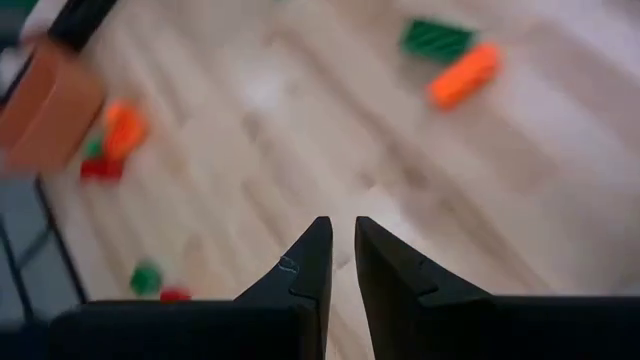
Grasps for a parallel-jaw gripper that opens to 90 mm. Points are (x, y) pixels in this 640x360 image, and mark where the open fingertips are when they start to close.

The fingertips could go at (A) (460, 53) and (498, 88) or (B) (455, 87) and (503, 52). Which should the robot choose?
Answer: A

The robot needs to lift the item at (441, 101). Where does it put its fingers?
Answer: [[447, 66], [477, 100]]

